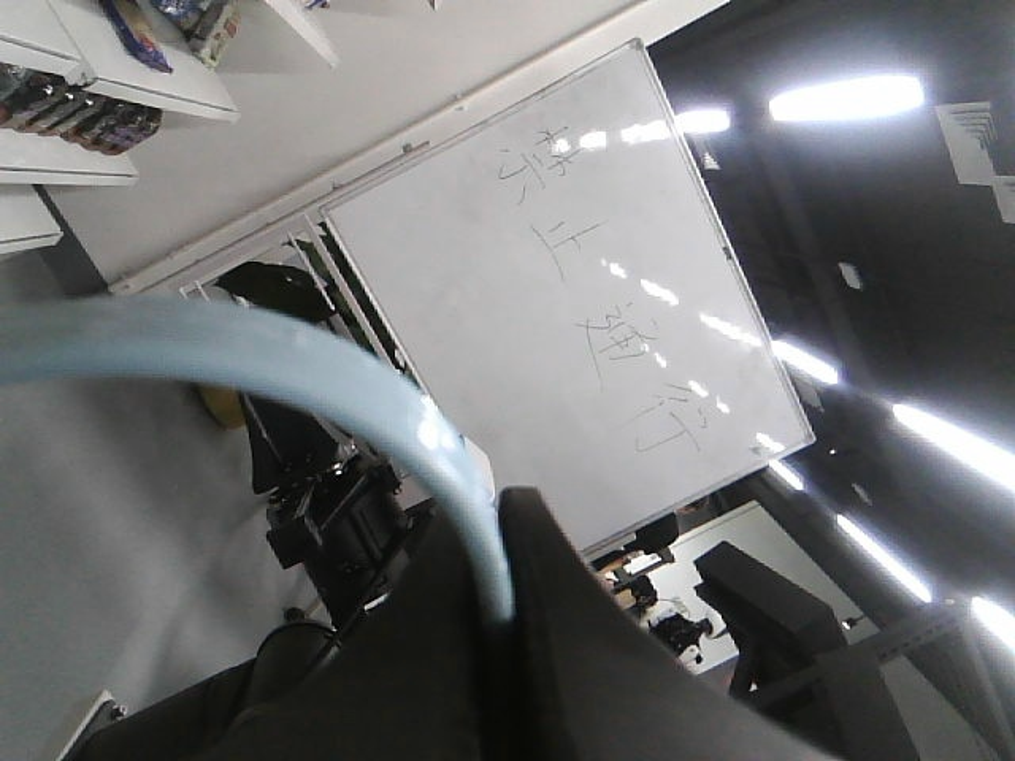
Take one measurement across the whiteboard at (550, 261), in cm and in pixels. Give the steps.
Real size ~ 117.3 cm
Endpoints: (480, 125), (676, 504)
Apparent size = sqrt((676 - 480)**2 + (504 - 125)**2) = 427 px
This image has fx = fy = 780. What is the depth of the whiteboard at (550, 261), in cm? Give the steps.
Distance = focal length * real size / apparent size = 780 * 117.3 / 427 = 214.3 cm
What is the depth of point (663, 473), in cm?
220.8
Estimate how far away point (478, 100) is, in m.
2.261
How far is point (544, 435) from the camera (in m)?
2.118
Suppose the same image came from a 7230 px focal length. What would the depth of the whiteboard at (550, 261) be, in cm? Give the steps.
Distance = focal length * real size / apparent size = 7230 * 117.3 / 427 = 1986.1 cm
